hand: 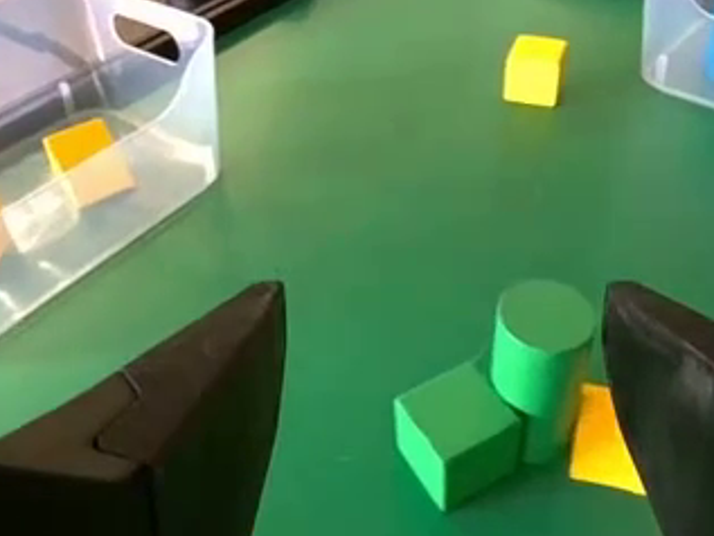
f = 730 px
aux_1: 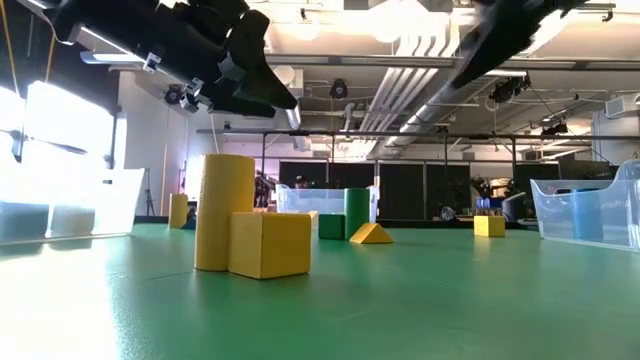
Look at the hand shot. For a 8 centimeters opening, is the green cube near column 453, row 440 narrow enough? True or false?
True.
